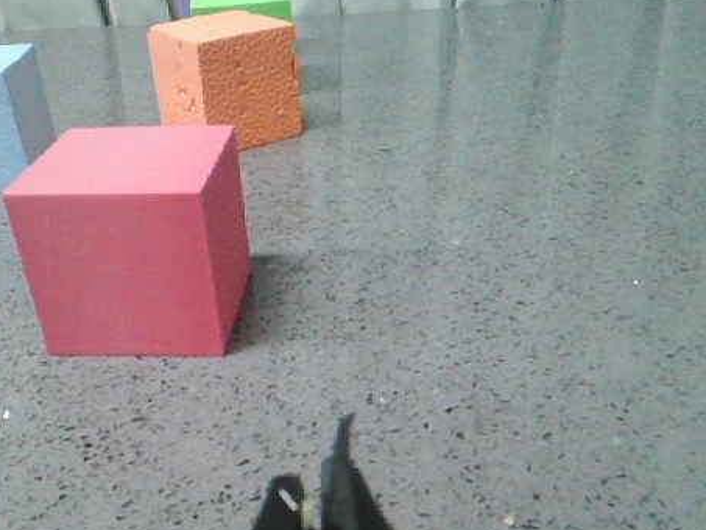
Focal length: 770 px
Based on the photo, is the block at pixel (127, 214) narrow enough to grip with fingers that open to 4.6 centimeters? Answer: Nope.
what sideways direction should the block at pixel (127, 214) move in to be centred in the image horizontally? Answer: right
